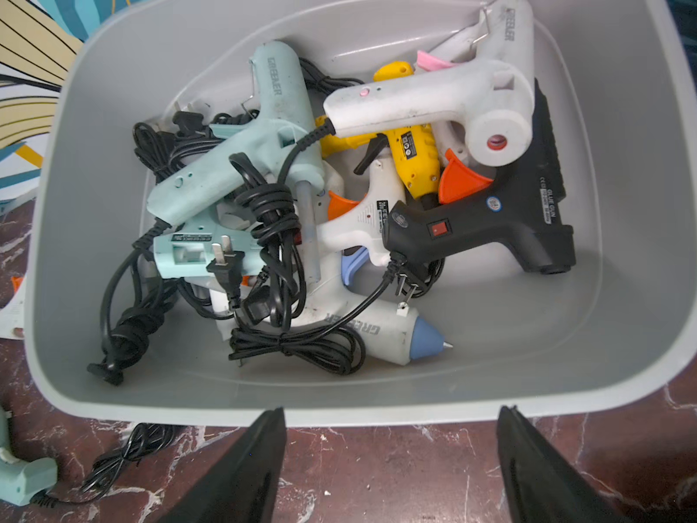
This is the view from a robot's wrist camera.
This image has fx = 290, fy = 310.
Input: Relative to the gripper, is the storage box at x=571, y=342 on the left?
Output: no
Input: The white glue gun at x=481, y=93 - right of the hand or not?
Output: yes
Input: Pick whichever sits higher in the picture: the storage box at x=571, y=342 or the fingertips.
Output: the storage box at x=571, y=342
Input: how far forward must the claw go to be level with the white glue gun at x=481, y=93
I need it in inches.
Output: 5.9 in
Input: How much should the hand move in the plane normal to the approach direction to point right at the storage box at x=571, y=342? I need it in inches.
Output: 5.1 in to the right, 2.2 in down
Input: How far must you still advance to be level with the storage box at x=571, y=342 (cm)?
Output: 10.0 cm
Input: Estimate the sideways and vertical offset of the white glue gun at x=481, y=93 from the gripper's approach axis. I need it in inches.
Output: 2.3 in to the right, 3.6 in up
